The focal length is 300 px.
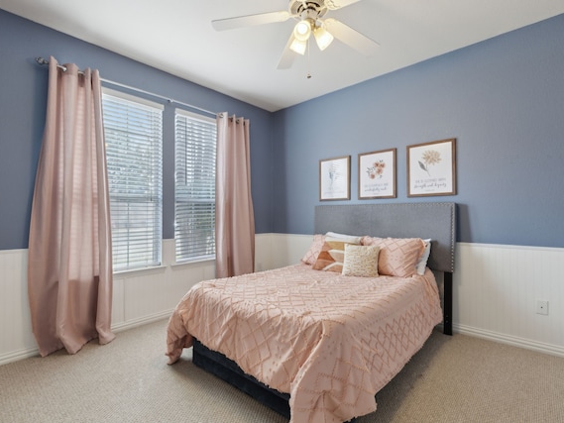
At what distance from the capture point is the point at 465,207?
2.83m

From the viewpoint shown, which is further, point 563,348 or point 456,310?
point 456,310

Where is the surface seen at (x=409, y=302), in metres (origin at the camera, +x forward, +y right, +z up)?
(2.19, 0.92, -0.66)

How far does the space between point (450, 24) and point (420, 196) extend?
1506 mm

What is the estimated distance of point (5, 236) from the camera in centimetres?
226

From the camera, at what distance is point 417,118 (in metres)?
3.12

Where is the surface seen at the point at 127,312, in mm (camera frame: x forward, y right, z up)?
(2929, -1511, -987)

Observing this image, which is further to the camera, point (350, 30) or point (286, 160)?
point (286, 160)

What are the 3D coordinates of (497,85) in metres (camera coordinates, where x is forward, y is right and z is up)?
(2.67, 1.88, 1.10)

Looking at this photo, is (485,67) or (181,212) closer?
(485,67)

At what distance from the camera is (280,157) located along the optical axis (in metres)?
4.39

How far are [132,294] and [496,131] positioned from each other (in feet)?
12.2

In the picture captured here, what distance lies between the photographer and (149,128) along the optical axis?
122 inches

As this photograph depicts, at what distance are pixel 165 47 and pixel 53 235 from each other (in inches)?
74.8

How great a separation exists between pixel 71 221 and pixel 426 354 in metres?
3.08

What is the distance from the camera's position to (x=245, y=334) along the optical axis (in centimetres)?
177

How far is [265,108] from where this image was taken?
435 centimetres

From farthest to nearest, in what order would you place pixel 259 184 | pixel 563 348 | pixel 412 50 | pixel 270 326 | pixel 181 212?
pixel 259 184
pixel 181 212
pixel 412 50
pixel 563 348
pixel 270 326

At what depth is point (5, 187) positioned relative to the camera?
7.41 ft

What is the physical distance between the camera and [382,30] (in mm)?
2514

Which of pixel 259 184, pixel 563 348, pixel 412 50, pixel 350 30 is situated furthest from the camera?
pixel 259 184

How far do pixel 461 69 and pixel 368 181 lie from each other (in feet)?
4.45

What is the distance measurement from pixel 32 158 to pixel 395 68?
11.4ft
